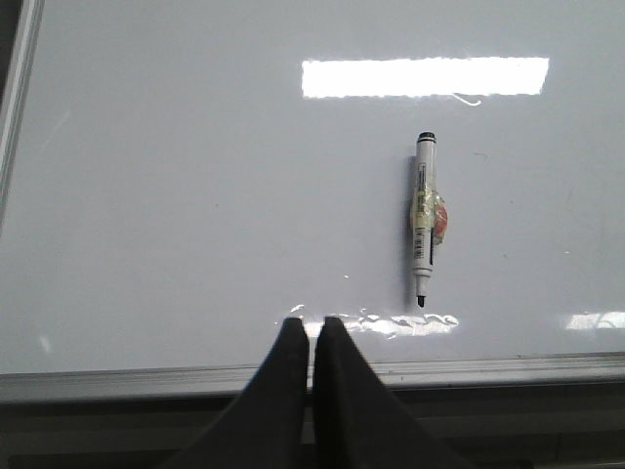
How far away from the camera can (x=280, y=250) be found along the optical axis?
14.46 inches

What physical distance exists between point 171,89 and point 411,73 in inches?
8.24

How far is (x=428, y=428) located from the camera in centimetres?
37.0

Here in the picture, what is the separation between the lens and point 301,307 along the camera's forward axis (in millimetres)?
355

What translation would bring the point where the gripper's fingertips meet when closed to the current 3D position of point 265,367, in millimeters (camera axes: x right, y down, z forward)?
(-8, -5, -28)

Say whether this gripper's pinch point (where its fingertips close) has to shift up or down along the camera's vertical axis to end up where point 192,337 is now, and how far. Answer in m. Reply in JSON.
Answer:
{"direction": "down", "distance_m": 0.054}

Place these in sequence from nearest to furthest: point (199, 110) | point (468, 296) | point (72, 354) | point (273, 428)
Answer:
point (273, 428) < point (72, 354) < point (468, 296) < point (199, 110)

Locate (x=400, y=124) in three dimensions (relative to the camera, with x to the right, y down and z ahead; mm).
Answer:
(75, -77, 411)

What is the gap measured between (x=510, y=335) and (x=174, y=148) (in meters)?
0.298

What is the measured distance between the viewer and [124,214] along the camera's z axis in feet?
1.210

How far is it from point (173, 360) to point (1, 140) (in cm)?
22.2

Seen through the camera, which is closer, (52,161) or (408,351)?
(408,351)

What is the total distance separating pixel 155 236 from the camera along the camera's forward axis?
14.36 inches

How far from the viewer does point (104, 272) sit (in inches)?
13.92

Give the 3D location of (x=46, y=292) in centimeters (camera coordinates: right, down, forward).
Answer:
(-19.0, 5.5, 34.6)

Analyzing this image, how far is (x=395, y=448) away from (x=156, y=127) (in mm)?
372

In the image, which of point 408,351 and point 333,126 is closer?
point 408,351

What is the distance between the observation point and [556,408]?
0.370 m

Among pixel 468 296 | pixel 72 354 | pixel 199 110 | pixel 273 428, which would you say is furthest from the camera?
pixel 199 110

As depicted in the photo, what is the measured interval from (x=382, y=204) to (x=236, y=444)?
32.9 cm

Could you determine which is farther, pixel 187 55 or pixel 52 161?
pixel 187 55

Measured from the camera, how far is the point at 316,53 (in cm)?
43.1

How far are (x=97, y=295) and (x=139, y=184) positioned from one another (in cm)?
8.9

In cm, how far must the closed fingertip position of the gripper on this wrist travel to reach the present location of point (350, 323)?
24.4

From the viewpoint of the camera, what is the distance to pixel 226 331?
346mm

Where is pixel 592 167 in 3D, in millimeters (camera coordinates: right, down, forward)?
(235, -40, 409)

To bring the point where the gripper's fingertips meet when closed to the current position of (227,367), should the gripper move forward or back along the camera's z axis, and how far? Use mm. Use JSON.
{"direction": "forward", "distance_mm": 222}
